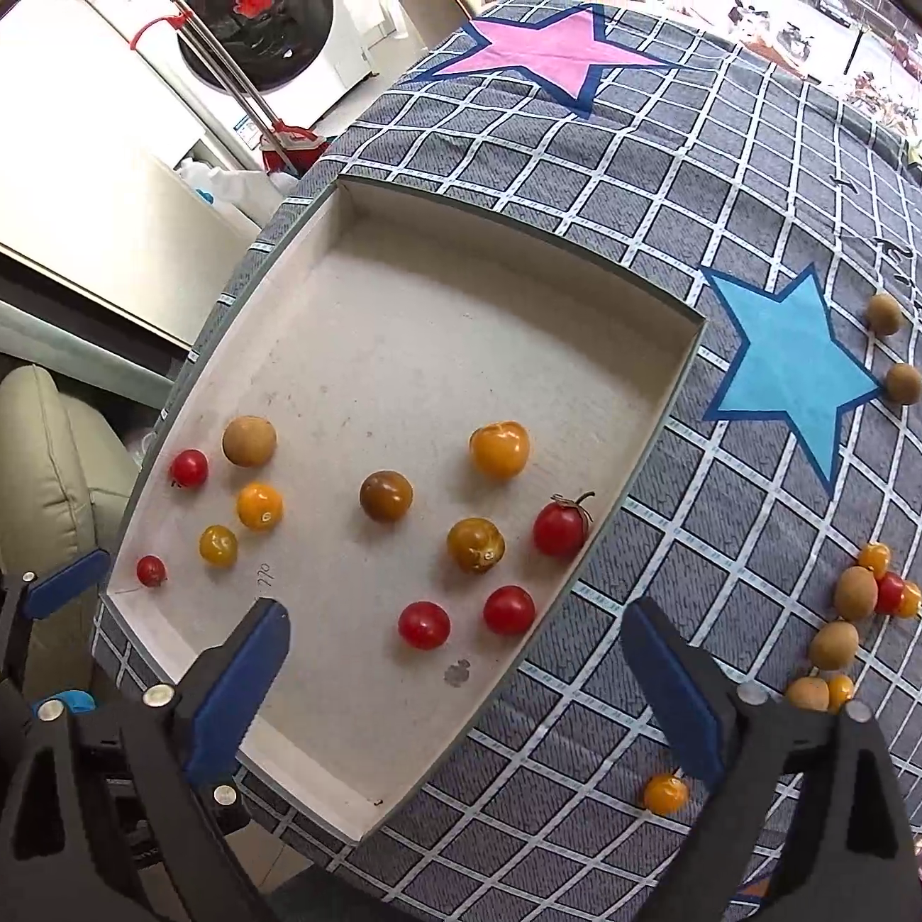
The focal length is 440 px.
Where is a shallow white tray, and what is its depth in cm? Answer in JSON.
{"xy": [407, 318], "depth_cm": 21.3}
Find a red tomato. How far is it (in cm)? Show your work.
Pixel: (509, 609)
Edge pixels: (483, 609), (535, 609)
Size in pixels = 535 - 483 = 52 px
Actual size ≈ 2.1 cm
Depth = focal length × actual size / size in pixels = 440 × 2.1 / 52 = 17.8 cm
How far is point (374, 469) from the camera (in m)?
0.206
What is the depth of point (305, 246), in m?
0.214
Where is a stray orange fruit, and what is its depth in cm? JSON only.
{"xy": [663, 795], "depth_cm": 14.9}
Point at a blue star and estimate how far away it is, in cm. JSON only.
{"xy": [789, 369], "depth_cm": 17.3}
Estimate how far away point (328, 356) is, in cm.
21.9
